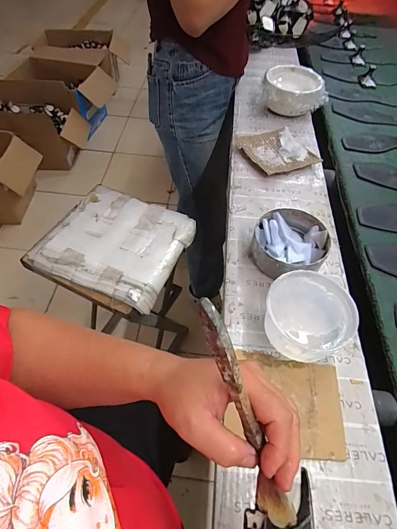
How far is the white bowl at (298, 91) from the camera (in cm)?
84.2
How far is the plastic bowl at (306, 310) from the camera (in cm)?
47.0
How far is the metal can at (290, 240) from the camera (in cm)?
54.9
